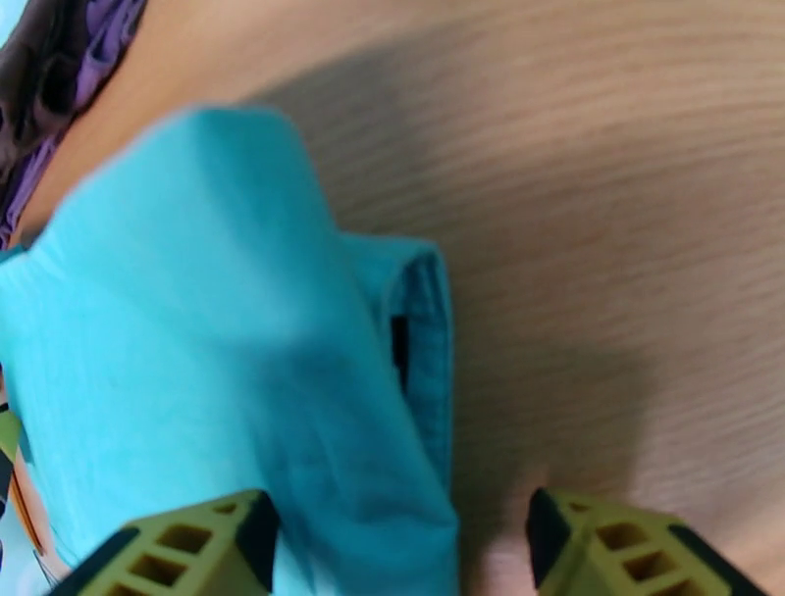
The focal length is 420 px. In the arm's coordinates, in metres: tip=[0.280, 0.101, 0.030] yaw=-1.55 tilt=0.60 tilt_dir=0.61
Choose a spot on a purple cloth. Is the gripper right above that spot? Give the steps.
Purple cloth: pixel (113, 29)
Going straight down, the gripper lands at: (412, 513)
Offset right in the image ≈ -0.187 m
Offset up in the image ≈ 0.223 m
Image right, in the arm's axes = (cos(yaw), sin(yaw)) = (cos(-1.55), sin(-1.55)) = (0.021, -1.000)
Image up, in the arm's axes = (-sin(yaw), cos(yaw)) = (1.000, 0.021)
Move = offset right * image right + offset up * image up = -0.187 * (0.021, -1.000) + 0.223 * (1.000, 0.021) = (0.219, 0.192) m
New position = tip + move = (0.280, 0.101) + (0.219, 0.192) = (0.499, 0.293) m
Distance to move = sqrt(0.219^2 + 0.192^2) = 0.291 m
Lined up (within 0.02 m)? 0.291 >= 0.02, so no
